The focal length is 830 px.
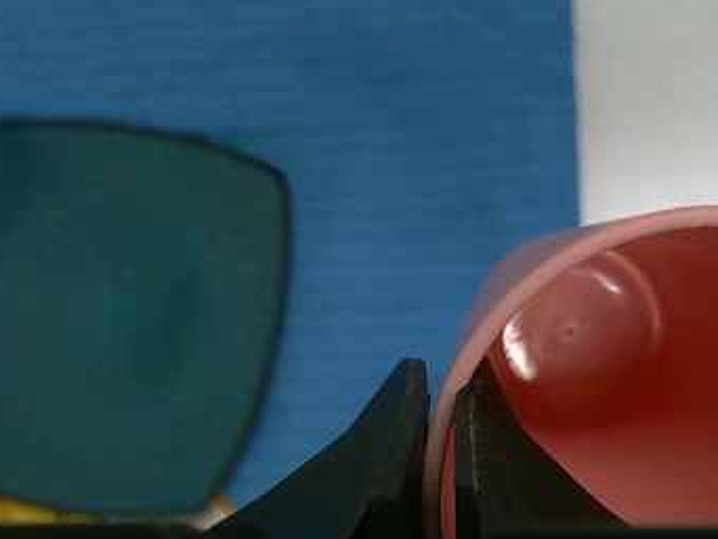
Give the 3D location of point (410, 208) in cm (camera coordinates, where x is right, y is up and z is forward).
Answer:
(2.6, 3.0, 41.4)

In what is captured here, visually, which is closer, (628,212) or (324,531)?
(324,531)

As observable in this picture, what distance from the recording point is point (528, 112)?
40.7 centimetres

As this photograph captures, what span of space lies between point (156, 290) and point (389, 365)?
120 millimetres

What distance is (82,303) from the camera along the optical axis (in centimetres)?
42.9

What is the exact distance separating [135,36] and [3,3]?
0.261 feet

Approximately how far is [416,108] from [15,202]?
0.207 meters

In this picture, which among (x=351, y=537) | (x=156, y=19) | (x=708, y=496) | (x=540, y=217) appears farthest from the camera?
(x=156, y=19)

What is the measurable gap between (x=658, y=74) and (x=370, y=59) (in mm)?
148

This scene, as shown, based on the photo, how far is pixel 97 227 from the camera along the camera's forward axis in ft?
1.423

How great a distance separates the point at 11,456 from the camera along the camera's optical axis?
1.376ft

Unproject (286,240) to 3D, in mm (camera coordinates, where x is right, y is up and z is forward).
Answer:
(-34, 14, 411)

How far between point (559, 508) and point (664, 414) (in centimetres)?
13.5

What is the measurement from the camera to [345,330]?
409mm

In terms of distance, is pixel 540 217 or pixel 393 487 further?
pixel 540 217

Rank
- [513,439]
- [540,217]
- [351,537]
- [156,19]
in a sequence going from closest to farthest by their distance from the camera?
[351,537] < [513,439] < [540,217] < [156,19]

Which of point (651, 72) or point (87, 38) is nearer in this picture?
point (651, 72)

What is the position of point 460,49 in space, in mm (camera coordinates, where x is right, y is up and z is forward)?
(52, 112, 419)

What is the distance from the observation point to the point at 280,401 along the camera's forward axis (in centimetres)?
40.8

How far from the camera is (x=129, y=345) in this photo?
42.0 centimetres

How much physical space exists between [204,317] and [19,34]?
18.9 cm

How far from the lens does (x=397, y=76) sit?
1.398 feet

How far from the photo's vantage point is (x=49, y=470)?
414 millimetres
